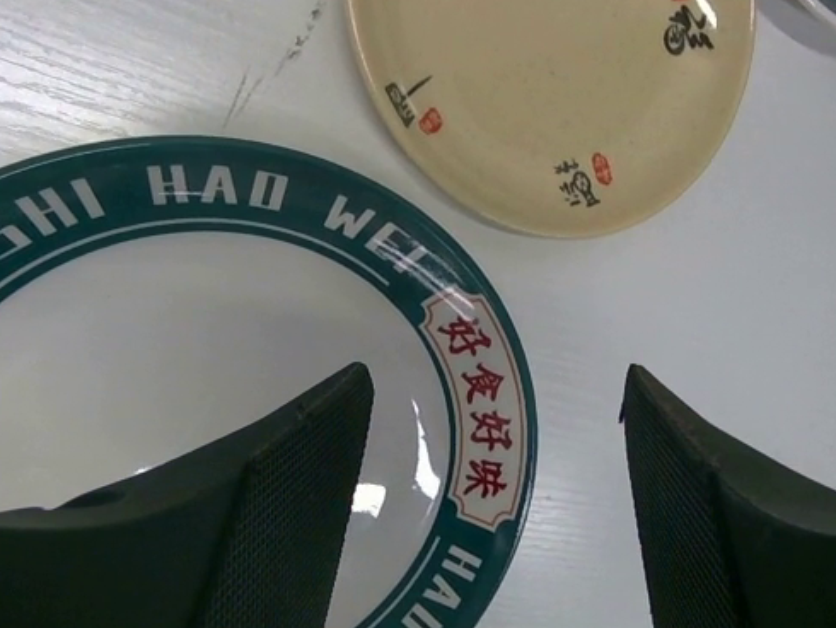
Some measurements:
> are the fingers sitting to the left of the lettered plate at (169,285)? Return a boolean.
false
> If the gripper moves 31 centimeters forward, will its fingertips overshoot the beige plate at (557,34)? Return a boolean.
true
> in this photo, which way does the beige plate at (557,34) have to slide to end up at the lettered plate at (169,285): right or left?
left
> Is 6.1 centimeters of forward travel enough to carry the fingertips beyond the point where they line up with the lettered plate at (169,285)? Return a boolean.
true
